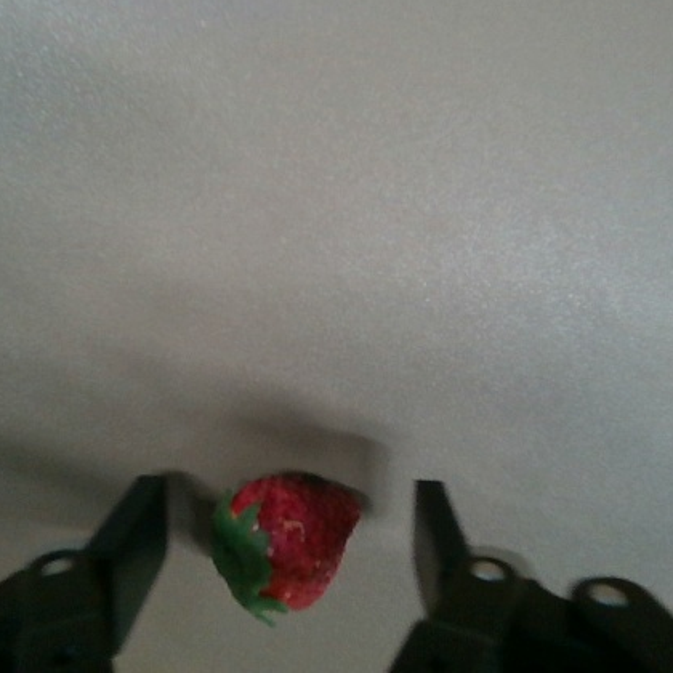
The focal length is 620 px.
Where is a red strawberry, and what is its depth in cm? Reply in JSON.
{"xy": [282, 529], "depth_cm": 13.6}
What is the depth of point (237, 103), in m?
0.142
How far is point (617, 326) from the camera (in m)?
0.165
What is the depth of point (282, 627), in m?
0.163
